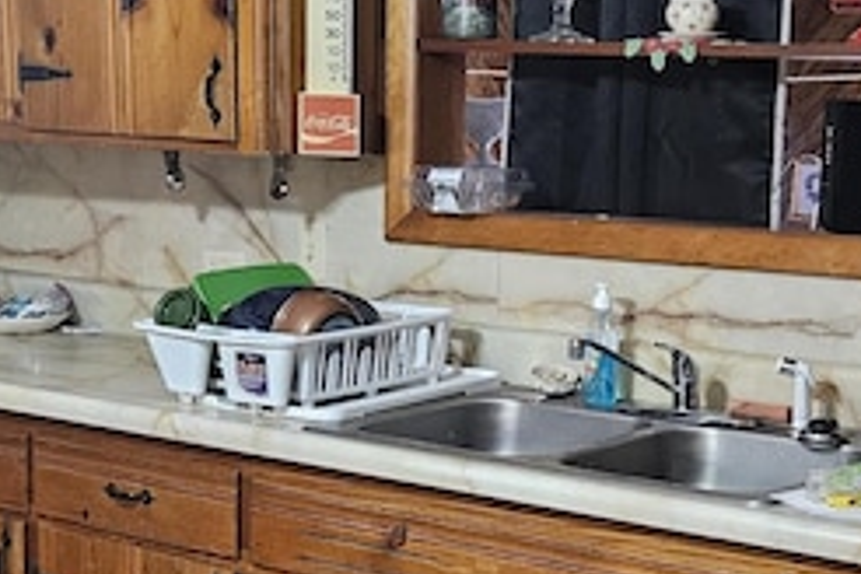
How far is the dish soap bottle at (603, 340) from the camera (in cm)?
342.2
